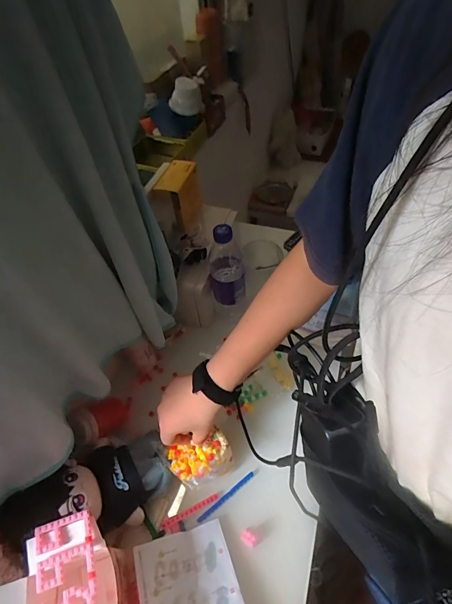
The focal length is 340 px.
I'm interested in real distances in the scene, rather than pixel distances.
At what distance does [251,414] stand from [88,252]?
1.223ft

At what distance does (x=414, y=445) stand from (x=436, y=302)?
0.125 meters

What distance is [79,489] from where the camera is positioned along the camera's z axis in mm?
446

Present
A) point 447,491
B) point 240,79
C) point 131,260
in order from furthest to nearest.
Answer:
point 240,79 > point 131,260 > point 447,491

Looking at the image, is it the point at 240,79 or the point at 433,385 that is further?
the point at 240,79

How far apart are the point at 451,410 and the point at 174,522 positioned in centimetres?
41.6

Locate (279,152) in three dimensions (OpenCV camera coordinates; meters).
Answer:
(0.232, -0.652, 1.499)

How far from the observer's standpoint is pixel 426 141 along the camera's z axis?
0.624 feet

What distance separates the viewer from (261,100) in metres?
1.227

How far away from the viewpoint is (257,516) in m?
0.501

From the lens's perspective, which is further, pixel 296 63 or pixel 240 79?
pixel 296 63

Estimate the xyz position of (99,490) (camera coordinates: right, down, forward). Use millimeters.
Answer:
(-171, 255, 465)

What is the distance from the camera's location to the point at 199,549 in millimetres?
457

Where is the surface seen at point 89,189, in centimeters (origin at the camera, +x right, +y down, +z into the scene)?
(-16.7, -13.7, 41.9)

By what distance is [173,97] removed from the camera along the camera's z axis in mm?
786

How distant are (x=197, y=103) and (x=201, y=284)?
43.5 centimetres

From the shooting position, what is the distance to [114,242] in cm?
48.7

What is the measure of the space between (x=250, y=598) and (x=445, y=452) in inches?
14.86

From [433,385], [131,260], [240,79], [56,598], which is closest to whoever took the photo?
[433,385]

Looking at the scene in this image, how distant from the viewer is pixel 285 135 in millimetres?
1528

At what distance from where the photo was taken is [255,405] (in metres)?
0.598

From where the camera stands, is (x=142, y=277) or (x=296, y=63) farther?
(x=296, y=63)

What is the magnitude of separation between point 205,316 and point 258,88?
91.0 cm
